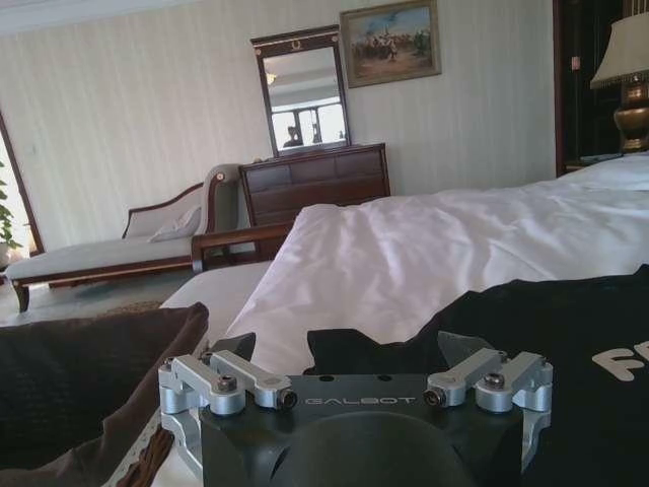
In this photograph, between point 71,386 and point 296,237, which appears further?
point 296,237

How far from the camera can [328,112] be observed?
11.478 feet

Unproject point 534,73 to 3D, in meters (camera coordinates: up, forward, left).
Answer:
(1.511, 3.419, -1.796)

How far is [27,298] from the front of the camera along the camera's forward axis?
3.142m

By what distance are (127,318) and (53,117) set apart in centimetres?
382.7

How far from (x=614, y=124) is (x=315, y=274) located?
3652 millimetres

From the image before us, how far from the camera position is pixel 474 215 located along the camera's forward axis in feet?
3.661

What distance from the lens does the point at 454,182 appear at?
3.642m

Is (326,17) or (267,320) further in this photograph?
(326,17)

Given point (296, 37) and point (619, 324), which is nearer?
point (619, 324)

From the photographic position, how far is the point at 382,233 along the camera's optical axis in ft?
3.370

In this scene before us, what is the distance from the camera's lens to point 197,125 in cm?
354.7

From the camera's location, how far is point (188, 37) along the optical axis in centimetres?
338.7

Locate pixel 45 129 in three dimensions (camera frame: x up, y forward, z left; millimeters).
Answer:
(1068, 3538, 2501)

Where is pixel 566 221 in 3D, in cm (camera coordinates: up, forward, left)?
(6.1, 88.3, -53.3)

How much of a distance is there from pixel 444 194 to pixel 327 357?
1.371m

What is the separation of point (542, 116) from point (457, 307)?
12.166ft

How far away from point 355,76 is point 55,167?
2820mm

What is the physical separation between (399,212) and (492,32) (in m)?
2.904

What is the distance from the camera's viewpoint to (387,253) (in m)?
0.851

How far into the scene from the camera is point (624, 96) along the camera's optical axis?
7.624 ft

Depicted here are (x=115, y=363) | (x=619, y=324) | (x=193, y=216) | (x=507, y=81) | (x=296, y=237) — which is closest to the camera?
(x=619, y=324)

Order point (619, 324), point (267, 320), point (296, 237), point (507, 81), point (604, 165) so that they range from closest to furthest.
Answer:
1. point (619, 324)
2. point (267, 320)
3. point (296, 237)
4. point (604, 165)
5. point (507, 81)
